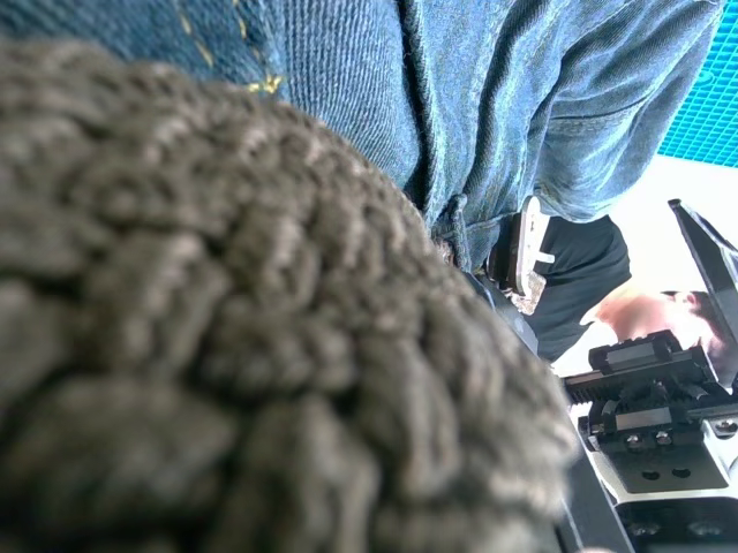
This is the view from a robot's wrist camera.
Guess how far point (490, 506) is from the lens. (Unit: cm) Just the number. 7.3
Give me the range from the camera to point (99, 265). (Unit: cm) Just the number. 6.8
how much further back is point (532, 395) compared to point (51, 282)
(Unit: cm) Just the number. 2.4
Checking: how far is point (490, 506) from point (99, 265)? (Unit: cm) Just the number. 7.2
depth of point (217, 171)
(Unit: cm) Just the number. 8.1
